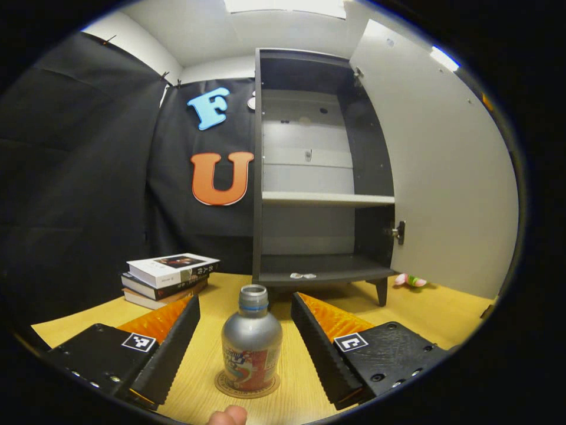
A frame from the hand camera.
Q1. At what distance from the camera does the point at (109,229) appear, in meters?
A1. It's about 0.535 m away.

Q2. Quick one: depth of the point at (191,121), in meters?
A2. The camera is 0.843 m from the point at (191,121).

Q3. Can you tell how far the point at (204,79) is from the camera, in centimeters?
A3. Roughly 93.8 cm from the viewpoint.

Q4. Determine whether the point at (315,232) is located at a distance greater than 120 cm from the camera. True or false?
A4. False.

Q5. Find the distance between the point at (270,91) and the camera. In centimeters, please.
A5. Depth: 67.1 cm.

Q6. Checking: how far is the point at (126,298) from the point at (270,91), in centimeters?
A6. Straight line: 102.0 cm.

